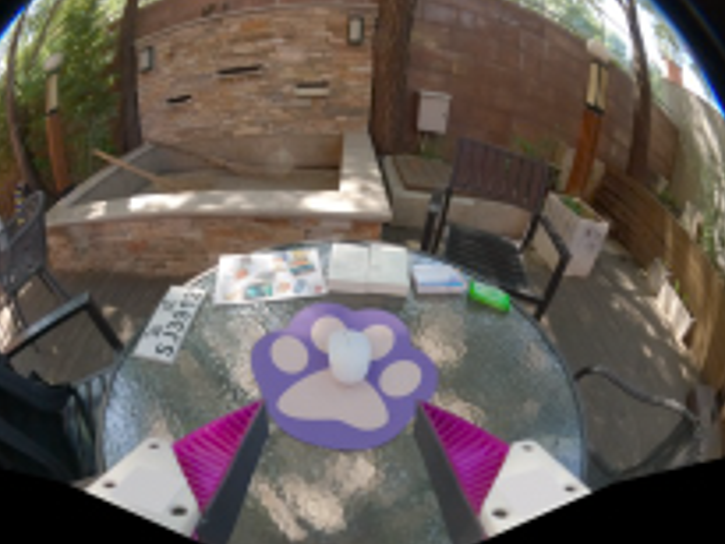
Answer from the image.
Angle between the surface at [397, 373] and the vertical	87 degrees
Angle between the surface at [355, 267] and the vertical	89 degrees
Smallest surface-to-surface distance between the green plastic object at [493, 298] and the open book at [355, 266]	123mm
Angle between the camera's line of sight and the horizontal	38 degrees
